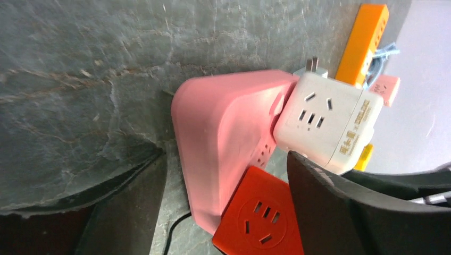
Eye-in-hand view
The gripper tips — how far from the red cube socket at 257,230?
About 5.0 cm.
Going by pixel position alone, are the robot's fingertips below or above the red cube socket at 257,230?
Above.
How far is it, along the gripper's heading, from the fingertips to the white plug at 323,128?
About 1.6 cm.
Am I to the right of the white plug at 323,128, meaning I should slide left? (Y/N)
N.
